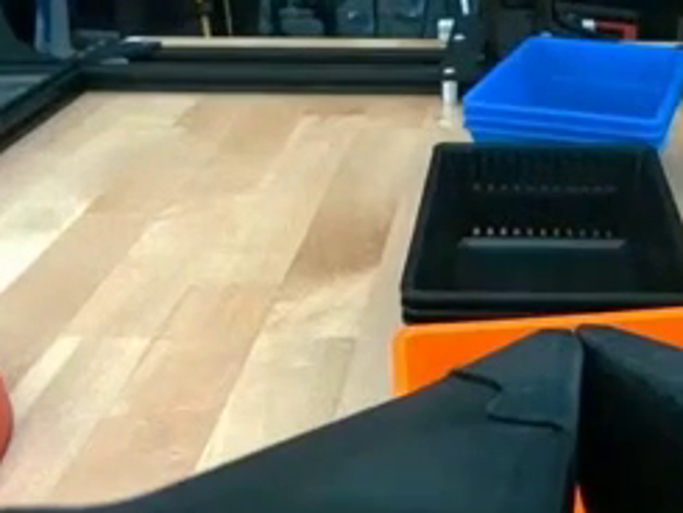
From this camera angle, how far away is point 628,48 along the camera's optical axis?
0.673 meters

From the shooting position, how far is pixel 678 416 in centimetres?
7.0

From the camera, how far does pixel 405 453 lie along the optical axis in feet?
0.205

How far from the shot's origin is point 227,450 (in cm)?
38.9

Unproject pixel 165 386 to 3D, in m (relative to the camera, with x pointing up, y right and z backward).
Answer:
(-0.059, -0.078, -0.435)

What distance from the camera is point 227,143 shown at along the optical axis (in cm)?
72.5

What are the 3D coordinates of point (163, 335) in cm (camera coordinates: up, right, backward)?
(-3.9, -8.6, -47.4)

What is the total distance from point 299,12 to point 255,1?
345 millimetres

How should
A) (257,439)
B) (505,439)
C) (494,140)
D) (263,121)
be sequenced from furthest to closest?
(263,121) > (494,140) > (257,439) > (505,439)

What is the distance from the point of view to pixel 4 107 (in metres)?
0.752

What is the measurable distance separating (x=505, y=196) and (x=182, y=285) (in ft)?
0.620

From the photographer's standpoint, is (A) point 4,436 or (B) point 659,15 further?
(B) point 659,15

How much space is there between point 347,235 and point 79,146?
280 millimetres

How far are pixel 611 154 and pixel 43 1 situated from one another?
2285 millimetres

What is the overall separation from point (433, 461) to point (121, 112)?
2.564 ft

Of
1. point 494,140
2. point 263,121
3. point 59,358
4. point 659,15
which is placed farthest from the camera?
point 659,15

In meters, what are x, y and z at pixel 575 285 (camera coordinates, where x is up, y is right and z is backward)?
(-0.016, 0.124, -0.465)

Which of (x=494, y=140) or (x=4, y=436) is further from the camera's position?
(x=494, y=140)

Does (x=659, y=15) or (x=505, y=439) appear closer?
(x=505, y=439)

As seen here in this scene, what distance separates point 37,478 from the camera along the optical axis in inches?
15.18

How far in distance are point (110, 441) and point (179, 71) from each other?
0.520m

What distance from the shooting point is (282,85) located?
2.731ft

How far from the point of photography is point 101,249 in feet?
1.864
